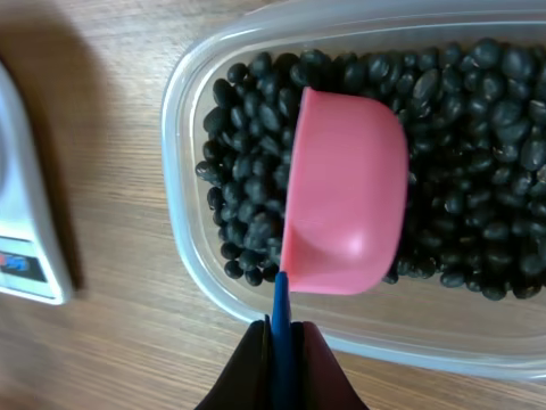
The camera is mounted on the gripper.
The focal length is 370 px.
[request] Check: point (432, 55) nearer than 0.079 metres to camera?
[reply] No.
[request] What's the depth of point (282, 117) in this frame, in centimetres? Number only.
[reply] 13.9
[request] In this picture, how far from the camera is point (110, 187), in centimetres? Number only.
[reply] 26.5
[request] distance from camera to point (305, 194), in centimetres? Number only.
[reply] 11.7
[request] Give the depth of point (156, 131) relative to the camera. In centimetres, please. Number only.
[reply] 23.5
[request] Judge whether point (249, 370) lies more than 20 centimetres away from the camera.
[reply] No.
